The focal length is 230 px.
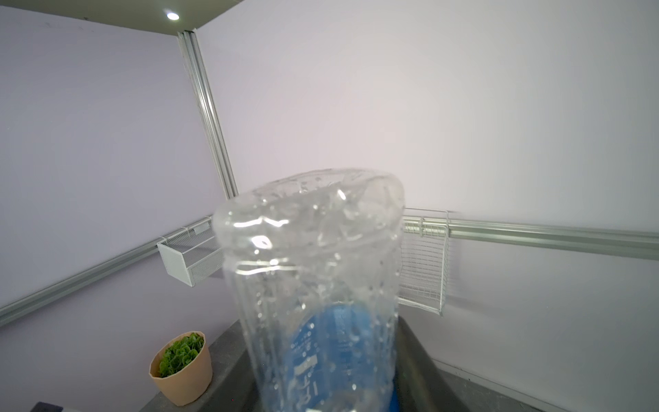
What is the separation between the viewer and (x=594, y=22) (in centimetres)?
31.7

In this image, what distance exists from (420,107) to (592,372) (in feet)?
2.00

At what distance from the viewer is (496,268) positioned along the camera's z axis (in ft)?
1.63

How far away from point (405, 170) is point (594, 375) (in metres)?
0.54

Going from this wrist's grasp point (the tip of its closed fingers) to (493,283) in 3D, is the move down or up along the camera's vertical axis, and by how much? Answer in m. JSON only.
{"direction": "down", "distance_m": 0.127}

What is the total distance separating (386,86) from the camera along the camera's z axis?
1.598 feet

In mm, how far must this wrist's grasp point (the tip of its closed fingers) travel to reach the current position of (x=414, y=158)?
466

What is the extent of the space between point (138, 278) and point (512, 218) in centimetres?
96.0

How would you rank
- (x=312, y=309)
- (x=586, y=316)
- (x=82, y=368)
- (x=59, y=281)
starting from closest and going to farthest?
(x=312, y=309) → (x=586, y=316) → (x=59, y=281) → (x=82, y=368)

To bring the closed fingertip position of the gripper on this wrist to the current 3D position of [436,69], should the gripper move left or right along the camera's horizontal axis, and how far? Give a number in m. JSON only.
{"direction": "right", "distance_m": 0.193}

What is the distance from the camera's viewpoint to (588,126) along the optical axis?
1.156 ft

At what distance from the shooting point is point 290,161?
700 millimetres

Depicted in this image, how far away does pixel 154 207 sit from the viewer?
0.70 metres

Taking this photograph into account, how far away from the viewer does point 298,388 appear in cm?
6.2

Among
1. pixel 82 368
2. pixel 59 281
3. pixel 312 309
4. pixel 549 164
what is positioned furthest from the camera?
pixel 82 368

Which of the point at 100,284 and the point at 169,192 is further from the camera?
the point at 169,192

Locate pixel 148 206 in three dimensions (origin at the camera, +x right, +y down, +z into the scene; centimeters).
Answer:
(-54.8, 2.4, 68.3)

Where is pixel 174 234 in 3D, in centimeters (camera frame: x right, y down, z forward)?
(-49.4, 10.7, 71.9)

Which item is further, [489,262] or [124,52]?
[124,52]

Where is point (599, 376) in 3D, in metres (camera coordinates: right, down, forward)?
(0.533, 0.336, 0.462)

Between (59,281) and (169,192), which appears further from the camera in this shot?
(169,192)

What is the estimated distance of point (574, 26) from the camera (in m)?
0.33

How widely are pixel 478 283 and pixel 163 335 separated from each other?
0.92 metres

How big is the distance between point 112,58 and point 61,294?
56.1 centimetres

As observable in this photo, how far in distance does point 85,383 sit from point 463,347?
97.0 cm

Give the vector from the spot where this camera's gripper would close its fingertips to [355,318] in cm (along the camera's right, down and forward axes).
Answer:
(0.7, -2.0, -3.3)

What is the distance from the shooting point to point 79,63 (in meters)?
0.56
